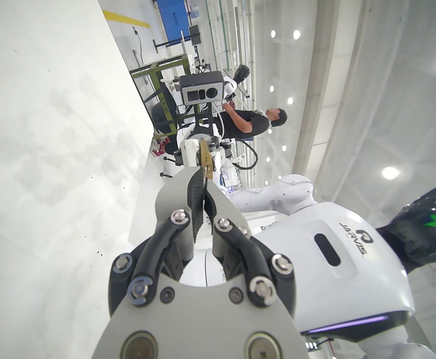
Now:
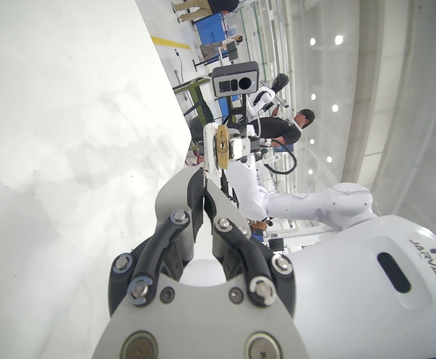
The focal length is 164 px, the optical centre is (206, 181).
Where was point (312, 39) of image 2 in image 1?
[273, 31]
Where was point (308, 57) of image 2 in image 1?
[268, 49]
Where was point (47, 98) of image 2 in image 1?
out of view
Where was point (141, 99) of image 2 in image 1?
[97, 93]
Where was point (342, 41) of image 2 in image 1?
[299, 36]
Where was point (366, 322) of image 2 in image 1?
[307, 292]
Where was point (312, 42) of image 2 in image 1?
[272, 34]
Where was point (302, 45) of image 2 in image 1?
[263, 36]
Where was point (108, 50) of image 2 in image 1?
[57, 41]
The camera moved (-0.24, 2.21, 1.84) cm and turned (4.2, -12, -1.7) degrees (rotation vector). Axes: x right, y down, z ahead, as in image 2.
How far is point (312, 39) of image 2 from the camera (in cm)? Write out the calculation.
Match in image 1: (273, 31)
Lens distortion: too large to triangulate
Estimated depth ≈ 372.2 cm
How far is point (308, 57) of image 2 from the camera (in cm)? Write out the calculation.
Match in image 1: (268, 49)
Lens distortion: too large to triangulate
Estimated depth ≈ 405.9 cm
